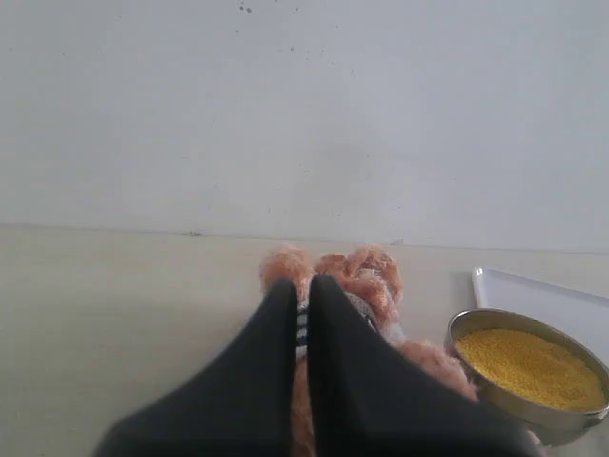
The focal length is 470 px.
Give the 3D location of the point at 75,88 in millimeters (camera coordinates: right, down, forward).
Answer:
(-256, -135, 534)

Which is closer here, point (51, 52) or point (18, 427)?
point (18, 427)

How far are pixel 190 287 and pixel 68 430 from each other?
0.702ft

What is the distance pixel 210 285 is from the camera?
1.816 ft

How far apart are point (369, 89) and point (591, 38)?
262 millimetres

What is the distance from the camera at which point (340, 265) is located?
16.85 inches

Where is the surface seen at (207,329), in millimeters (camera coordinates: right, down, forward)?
(-96, 124, 474)

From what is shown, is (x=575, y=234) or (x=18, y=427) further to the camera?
(x=575, y=234)

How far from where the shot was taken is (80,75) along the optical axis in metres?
0.528

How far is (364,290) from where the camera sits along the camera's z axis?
1.328ft

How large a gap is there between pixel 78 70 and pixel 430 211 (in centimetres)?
46.9

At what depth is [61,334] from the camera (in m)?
0.442

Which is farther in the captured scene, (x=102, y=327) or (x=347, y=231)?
(x=347, y=231)

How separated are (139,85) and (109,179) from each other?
12.9cm

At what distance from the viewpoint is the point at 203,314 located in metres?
0.497

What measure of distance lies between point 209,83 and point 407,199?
296 mm

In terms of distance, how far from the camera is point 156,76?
1.753 feet

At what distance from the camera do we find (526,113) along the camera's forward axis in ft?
1.922

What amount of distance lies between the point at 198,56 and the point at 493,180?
1.335 feet

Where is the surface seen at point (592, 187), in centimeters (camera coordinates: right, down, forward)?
(39.4, -2.8, 64.4)

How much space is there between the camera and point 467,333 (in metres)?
0.458
